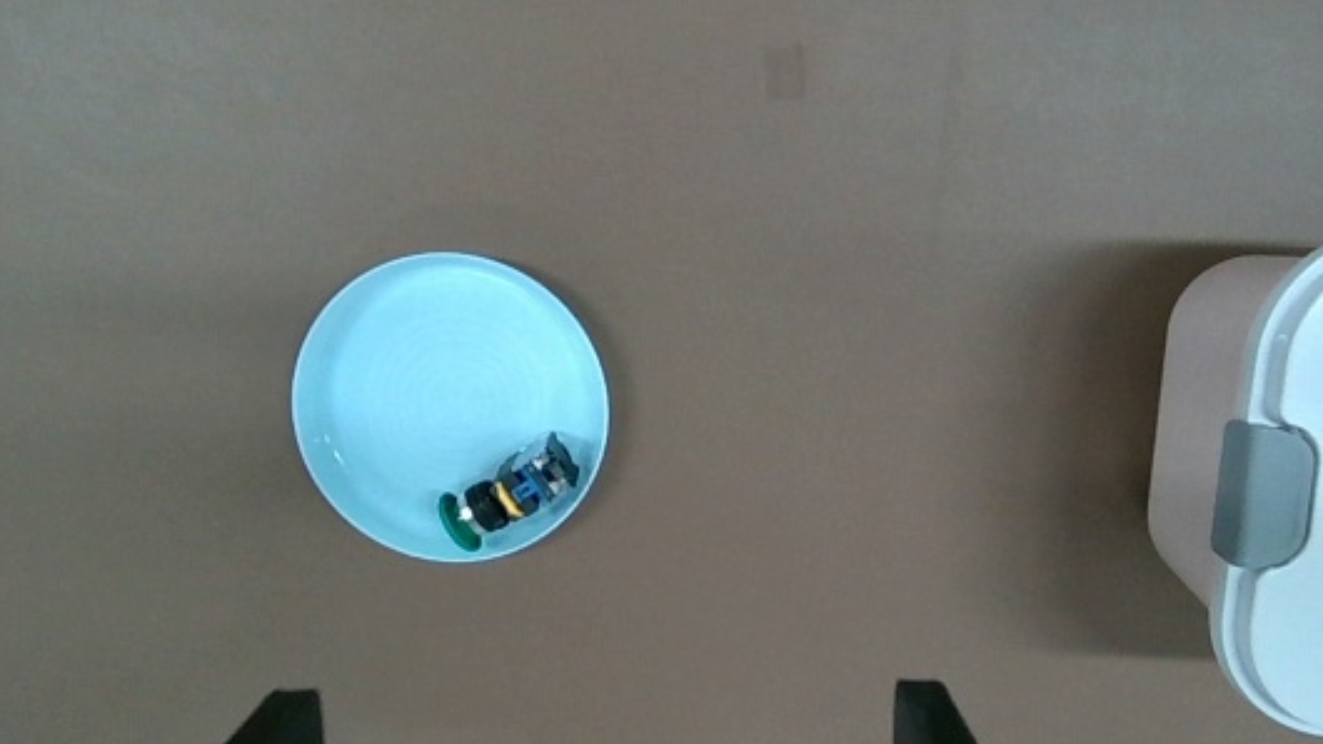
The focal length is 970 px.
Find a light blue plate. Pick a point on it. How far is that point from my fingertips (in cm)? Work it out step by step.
Where the fingertips would meet: at (616, 703), depth ≈ 16.4 cm
Light blue plate: at (445, 363), depth ≈ 57.2 cm
Forward = object depth − fingertip depth = 57.2 − 16.4 = 40.8 cm
Right of the fingertips ≈ -12.6 cm
Down from the fingertips ≈ -4.7 cm
Total distance = √(forward² + right² + down²) = √(40.8² + (-12.6)² + (-4.7)²) = 43.0 cm
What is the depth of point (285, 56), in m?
0.55
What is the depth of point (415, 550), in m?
0.57
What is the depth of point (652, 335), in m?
0.57
